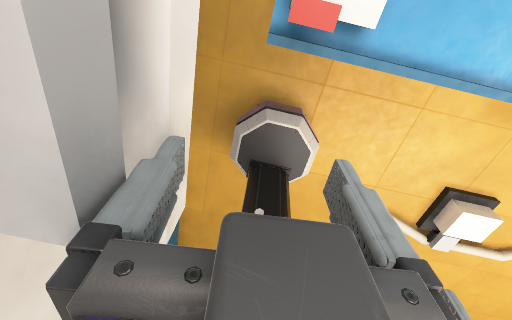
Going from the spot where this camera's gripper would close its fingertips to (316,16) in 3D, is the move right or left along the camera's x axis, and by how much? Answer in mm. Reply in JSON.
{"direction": "right", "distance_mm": 99}

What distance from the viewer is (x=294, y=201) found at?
1.857m

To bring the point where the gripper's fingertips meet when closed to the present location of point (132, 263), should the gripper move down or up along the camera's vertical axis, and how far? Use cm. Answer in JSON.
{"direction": "down", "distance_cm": 2.3}

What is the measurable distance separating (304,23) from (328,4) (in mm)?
45

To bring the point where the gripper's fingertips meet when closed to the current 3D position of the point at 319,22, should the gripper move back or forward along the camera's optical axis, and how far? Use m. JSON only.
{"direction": "forward", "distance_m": 0.246}

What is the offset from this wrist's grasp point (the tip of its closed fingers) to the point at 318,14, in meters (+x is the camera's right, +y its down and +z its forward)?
(0.102, -0.245, 0.240)

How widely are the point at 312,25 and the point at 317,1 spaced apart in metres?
0.034

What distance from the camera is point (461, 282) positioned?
7.212 feet

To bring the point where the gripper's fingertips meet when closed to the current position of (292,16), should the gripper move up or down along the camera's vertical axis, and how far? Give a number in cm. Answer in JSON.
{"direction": "up", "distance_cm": 24.4}

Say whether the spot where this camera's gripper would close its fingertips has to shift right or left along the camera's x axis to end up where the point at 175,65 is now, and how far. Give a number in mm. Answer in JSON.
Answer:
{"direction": "left", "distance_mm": 48}

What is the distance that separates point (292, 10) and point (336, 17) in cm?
7.4

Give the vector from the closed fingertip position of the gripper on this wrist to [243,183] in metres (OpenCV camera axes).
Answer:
(-0.095, 0.172, 1.648)

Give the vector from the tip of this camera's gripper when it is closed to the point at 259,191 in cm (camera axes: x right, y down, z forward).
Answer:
(1.6, 15.1, 102.7)

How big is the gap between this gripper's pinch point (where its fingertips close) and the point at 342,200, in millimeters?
56

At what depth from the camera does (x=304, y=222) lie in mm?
56

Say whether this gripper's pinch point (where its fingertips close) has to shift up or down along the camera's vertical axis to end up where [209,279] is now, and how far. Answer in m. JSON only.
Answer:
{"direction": "down", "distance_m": 0.027}

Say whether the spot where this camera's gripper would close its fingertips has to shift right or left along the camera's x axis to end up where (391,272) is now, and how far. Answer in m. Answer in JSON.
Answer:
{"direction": "right", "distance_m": 0.040}

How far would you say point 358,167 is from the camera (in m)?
1.654

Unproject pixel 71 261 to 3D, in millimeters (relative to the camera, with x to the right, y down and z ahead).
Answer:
(-55, 30, 72)

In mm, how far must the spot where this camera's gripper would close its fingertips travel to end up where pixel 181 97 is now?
70
